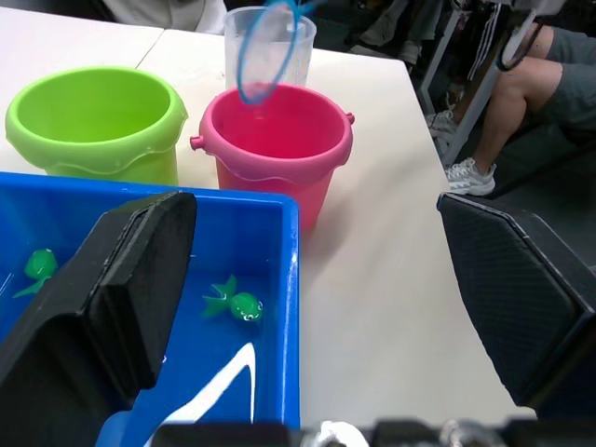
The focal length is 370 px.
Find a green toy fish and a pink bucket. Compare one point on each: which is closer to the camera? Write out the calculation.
Green toy fish: pixel (243, 304), depth ≈ 24.7 cm
Pink bucket: pixel (284, 144), depth ≈ 33.1 cm
Depths: 24.7 < 33.1
Closer: green toy fish
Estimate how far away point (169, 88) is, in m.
0.297
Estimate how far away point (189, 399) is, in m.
0.213
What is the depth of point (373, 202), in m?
0.376
